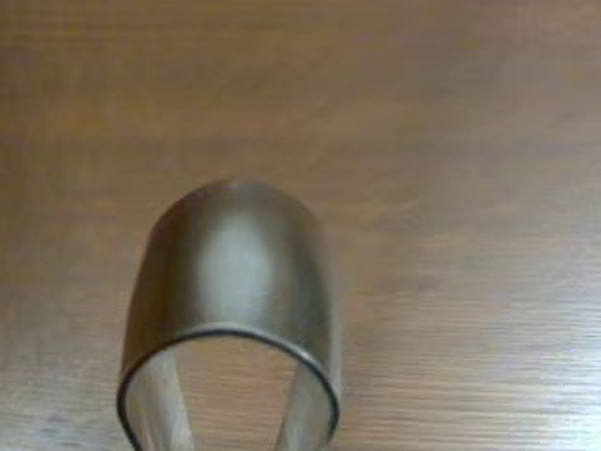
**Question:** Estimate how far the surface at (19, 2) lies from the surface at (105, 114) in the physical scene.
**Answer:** Looks like 1.4 inches.

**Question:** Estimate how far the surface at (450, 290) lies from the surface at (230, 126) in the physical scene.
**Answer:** Looks like 3.3 inches.

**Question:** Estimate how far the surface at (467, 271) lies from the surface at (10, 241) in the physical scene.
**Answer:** Looks like 5.6 inches.

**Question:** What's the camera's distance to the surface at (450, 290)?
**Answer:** The camera is 7.7 inches from the surface at (450, 290).

